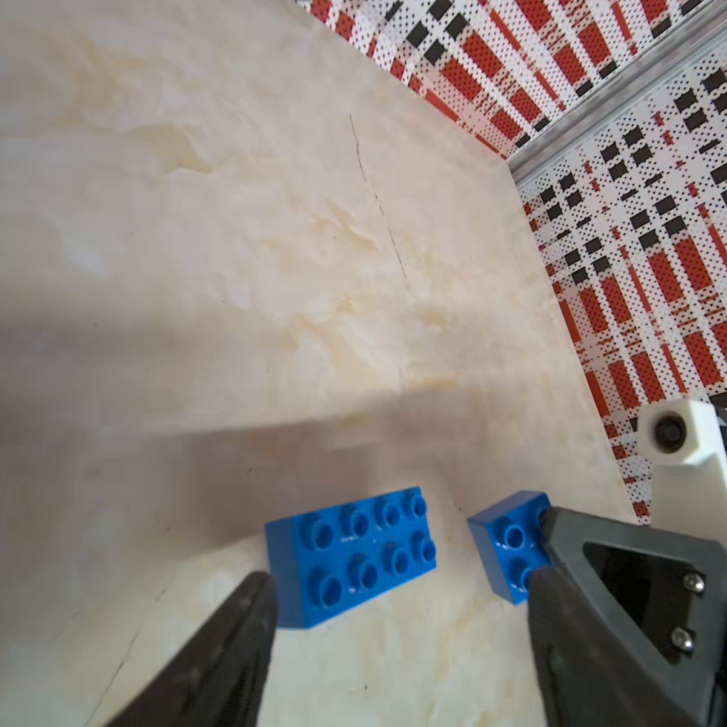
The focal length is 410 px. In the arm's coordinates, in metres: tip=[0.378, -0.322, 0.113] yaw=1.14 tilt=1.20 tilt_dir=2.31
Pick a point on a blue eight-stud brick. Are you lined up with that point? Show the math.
Blue eight-stud brick: at (354, 554)
Going straight down, the gripper lands at: (284, 601)
Error right in the picture ≈ 0.023 m
Error up in the picture ≈ 0.015 m
Picture right, in the arm's axes = (cos(yaw), sin(yaw)) = (cos(1.14), sin(1.14)) = (0.418, 0.909)
Picture up, in the arm's axes = (-sin(yaw), cos(yaw)) = (-0.909, 0.418)
Move = error right * picture right + error up * picture up = 0.023 * (0.418, 0.909) + 0.015 * (-0.909, 0.418) = (-0.004, 0.027) m
Goal = tip + move = (0.378, -0.322) + (-0.004, 0.027) = (0.374, -0.295) m
Length of the move = sqrt((-0.004)^2 + 0.027^2) = 0.027 m
Lined up (within 0.02 m)? 0.027 >= 0.02, so no
